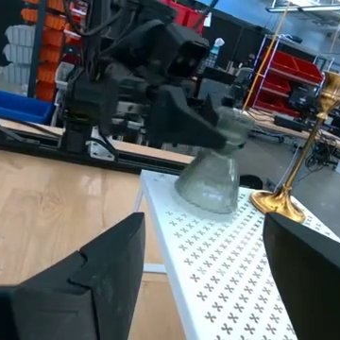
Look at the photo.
The lateral correction needed for the vase at (210,179) is to the right.
The approach-axis offset between the TCP and the vase at (210,179) is 18.7 centimetres.
